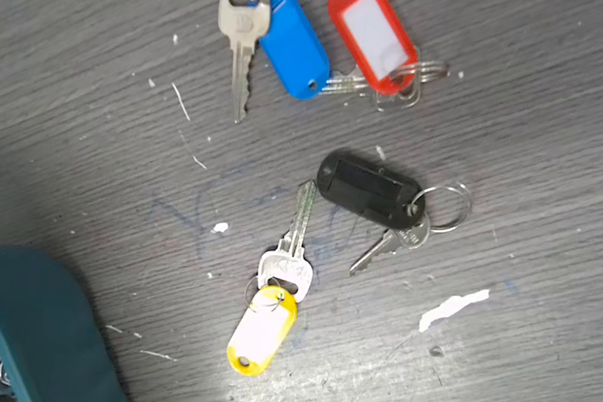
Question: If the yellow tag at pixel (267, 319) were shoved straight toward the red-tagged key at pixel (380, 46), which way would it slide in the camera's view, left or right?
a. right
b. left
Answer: a.

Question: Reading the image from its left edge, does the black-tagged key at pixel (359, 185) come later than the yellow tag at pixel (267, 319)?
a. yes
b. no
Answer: a.

